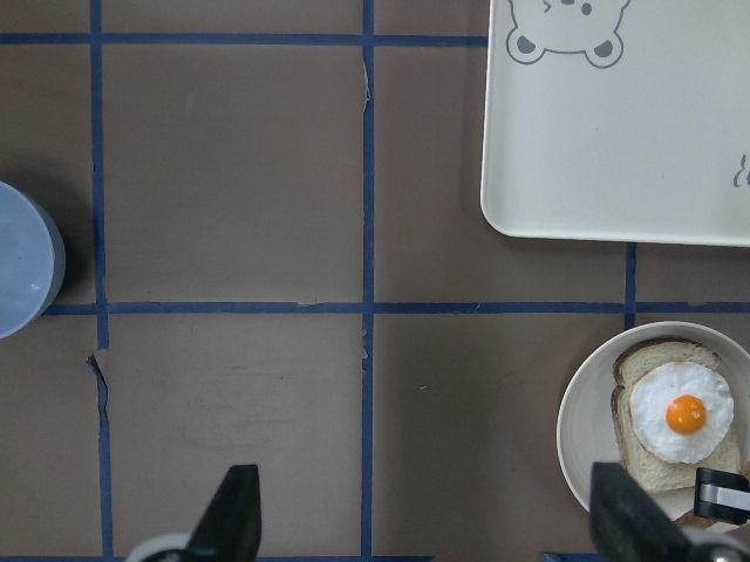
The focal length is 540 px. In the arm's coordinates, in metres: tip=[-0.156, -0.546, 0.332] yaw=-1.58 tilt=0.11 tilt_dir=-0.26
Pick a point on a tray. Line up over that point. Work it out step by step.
Tray: at (618, 111)
Where the gripper would land: (385, 342)
Offset right in the image ≈ 0.211 m
Offset up in the image ≈ 0.204 m
Image right, in the arm's axes = (cos(yaw), sin(yaw)) = (cos(-1.58), sin(-1.58)) = (-0.009, -1.000)
Image up, in the arm's axes = (-sin(yaw), cos(yaw)) = (1.000, -0.009)
Move = offset right × image right + offset up × image up = 0.211 × (-0.009, -1.000) + 0.204 × (1.000, -0.009) = (0.202, -0.213) m
Goal = tip + move = (-0.156, -0.546) + (0.202, -0.213) = (0.046, -0.759) m
Distance to move = √(0.202² + (-0.213)²) = 0.294 m
Lined up before the move (within 0.02 m)? 0.294 ≥ 0.02, so no
